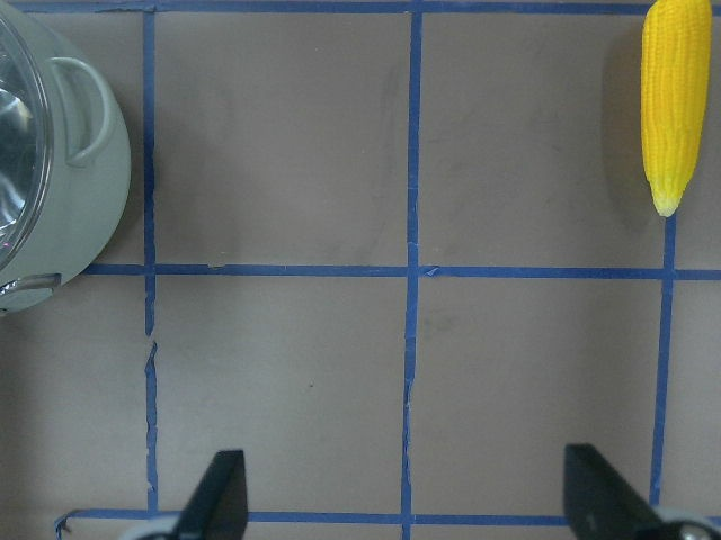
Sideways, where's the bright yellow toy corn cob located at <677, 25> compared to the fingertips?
24.4 cm to the right
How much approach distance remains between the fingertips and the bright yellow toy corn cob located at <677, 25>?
29.1 cm
